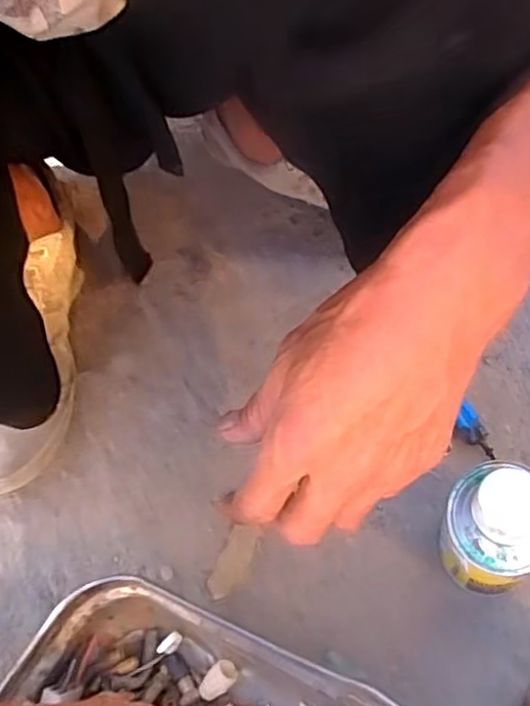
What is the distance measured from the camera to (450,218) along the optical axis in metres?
0.259

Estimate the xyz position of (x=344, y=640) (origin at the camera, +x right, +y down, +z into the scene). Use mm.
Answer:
(55, 188, 416)

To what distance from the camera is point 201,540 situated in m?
0.462

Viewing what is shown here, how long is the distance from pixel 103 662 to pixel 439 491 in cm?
23.7

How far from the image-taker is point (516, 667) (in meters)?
0.387

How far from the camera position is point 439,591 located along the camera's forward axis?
421 millimetres

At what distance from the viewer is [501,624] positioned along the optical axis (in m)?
0.402

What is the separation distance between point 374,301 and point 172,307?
0.310 meters

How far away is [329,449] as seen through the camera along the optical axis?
0.275 metres

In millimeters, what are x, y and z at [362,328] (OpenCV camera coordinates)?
(43, -10, 270)

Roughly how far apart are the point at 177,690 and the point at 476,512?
209 millimetres

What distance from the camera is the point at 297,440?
0.902 feet

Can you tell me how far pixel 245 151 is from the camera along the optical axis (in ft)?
1.804

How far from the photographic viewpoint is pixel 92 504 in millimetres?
489

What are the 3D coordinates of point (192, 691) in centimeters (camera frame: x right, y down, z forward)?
(-3.9, 20.3, 39.8)

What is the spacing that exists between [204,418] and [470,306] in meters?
0.283

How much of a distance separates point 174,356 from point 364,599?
23.4 cm
